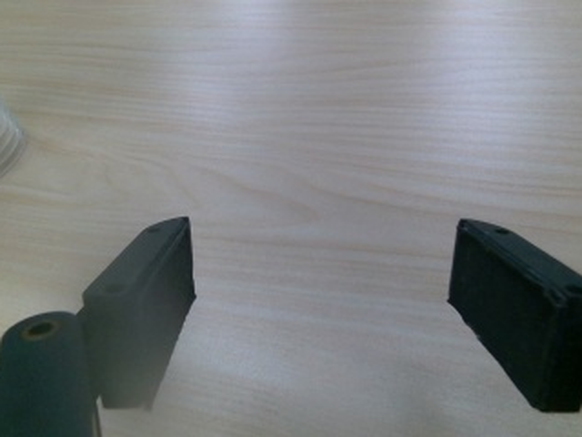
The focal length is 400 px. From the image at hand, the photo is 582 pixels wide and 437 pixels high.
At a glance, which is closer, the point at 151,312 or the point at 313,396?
the point at 151,312

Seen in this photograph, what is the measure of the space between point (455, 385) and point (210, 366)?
0.08 metres

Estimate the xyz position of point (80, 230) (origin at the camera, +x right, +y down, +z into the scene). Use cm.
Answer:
(-9.9, 0.6, 18.4)

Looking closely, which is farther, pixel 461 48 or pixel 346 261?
pixel 461 48

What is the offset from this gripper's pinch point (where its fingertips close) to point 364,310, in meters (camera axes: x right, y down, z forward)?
(0.019, 0.027, 0.033)

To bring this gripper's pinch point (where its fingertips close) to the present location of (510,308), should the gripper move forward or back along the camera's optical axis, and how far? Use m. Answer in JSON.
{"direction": "back", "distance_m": 0.032}

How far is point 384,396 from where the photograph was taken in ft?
0.41

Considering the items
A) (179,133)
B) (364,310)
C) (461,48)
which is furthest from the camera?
(461,48)

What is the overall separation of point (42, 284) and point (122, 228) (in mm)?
40

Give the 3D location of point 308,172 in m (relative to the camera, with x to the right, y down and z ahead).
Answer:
(0.008, -0.022, 0.191)

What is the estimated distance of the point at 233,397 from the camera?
131mm

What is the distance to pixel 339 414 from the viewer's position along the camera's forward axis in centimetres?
12.5

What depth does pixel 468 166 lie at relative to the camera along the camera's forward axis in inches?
7.19

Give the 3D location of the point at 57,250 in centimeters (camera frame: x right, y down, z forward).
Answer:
(-10.6, 1.5, 17.8)

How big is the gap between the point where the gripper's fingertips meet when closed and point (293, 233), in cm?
5.7

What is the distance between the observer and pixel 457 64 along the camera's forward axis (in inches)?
9.14

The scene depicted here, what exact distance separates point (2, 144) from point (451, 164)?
0.773 ft

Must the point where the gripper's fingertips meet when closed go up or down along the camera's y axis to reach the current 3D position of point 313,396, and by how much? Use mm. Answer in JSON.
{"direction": "down", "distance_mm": 52}

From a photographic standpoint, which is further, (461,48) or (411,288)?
(461,48)

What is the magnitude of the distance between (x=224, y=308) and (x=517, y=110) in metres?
0.17

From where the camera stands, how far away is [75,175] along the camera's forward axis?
0.21 meters

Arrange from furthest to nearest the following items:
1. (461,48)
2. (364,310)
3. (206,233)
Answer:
1. (461,48)
2. (206,233)
3. (364,310)

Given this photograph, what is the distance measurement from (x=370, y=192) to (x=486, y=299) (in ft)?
0.32

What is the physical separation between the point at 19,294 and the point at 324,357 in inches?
5.17

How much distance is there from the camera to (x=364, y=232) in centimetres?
16.6

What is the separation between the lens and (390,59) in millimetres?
243

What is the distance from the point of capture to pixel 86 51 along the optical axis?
0.29m
